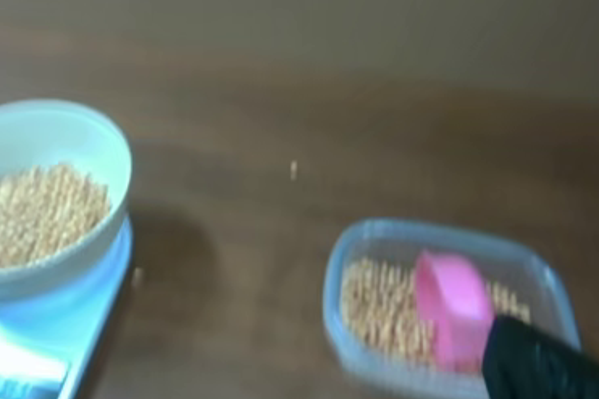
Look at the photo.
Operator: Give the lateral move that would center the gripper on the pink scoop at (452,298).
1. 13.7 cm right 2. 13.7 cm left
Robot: 1
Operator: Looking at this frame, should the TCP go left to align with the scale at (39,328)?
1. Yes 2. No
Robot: 1
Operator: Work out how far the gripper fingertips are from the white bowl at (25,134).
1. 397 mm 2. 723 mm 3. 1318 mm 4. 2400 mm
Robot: 1
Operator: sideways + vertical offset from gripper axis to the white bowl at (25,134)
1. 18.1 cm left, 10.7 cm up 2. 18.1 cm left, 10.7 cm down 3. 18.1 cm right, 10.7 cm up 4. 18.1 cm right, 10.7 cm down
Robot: 2
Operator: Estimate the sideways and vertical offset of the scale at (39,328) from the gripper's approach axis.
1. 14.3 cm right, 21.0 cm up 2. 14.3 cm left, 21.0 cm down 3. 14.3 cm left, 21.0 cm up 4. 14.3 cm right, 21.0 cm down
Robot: 2
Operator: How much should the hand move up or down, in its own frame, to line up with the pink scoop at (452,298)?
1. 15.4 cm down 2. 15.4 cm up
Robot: 1
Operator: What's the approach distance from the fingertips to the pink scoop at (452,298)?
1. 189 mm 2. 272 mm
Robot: 1
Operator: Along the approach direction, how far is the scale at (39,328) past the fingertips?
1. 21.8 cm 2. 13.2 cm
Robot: 1
